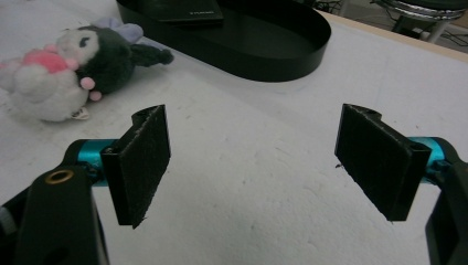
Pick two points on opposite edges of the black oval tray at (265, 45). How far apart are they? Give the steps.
Real span ≈ 20.9 cm
Edges: (155, 40), (328, 40)
Apparent span = 328 − 155 = 173 px
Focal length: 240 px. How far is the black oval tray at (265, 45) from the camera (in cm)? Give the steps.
Depth = focal length × real span / apparent span = 240 × 20.9 / 173 = 29.0 cm
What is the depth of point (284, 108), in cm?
23.2
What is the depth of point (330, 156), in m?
0.199
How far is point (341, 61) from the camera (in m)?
0.292
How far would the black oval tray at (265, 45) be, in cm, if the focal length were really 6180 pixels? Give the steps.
Depth = focal length × real span / apparent span = 6180 × 20.9 / 173 = 746.6 cm
